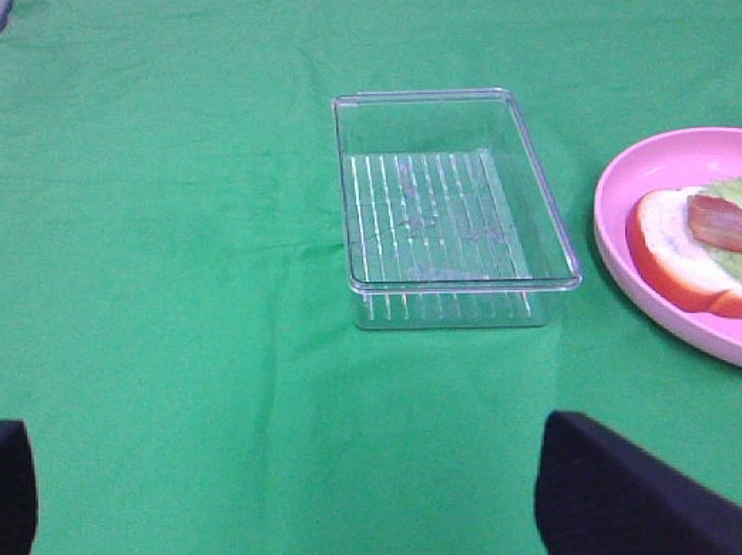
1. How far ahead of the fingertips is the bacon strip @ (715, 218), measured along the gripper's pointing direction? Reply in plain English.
Projected onto the approach axis, the distance from the fingertips to the bacon strip @ (715, 218) comes to 335 mm.
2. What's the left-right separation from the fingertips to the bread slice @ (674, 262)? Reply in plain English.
Measured left/right from the fingertips, the bread slice @ (674, 262) sits 249 mm right.
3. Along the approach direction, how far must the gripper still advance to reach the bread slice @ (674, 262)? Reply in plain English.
The along-axis distance from the fingertips to the bread slice @ (674, 262) works out to 314 mm.
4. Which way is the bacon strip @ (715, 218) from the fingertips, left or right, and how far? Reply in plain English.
With respect to the gripper tips, the lateral displacement of the bacon strip @ (715, 218) is 282 mm right.
